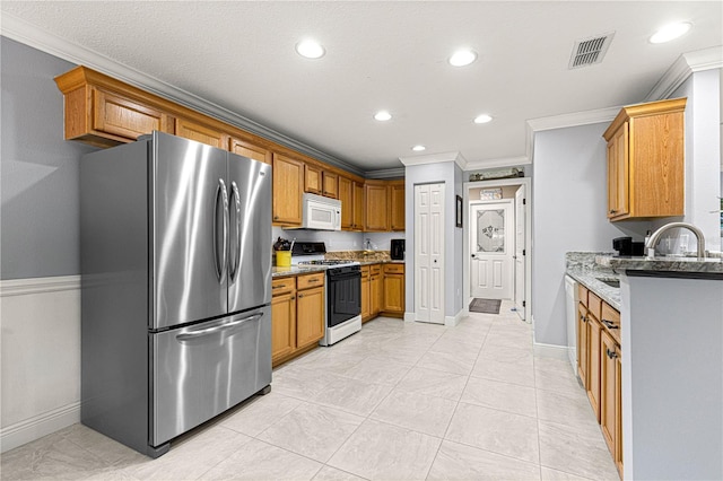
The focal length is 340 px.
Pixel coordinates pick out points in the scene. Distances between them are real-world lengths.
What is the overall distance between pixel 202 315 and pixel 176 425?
2.09 feet

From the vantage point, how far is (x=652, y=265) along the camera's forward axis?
1.12 metres

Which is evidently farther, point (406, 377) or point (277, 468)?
point (406, 377)

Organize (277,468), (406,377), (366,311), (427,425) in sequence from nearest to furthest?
1. (277,468)
2. (427,425)
3. (406,377)
4. (366,311)

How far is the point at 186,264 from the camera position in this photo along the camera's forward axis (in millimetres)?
2039

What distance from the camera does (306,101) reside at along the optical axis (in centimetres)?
307

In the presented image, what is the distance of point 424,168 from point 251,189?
3186 mm

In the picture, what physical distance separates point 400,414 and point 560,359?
2124mm

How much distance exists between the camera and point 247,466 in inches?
71.6

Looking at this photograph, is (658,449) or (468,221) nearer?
(658,449)

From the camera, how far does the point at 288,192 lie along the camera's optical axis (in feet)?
12.8

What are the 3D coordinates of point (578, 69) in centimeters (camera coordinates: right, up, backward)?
(161, 127, -249)

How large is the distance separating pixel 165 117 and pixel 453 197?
12.0 ft

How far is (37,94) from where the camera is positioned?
6.97ft

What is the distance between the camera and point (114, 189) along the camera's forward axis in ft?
6.78

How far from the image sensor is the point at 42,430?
209 cm

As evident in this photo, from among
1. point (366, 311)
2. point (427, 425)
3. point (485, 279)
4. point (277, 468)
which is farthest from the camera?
point (485, 279)

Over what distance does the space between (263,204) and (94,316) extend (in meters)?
1.33

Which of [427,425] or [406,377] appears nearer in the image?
[427,425]

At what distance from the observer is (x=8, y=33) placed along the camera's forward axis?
6.49 ft

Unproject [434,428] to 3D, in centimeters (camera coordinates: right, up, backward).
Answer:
(47, -123, -219)

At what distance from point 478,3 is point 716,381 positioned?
6.46ft

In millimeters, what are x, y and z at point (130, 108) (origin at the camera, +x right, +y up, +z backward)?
(-1622, 924, -2355)
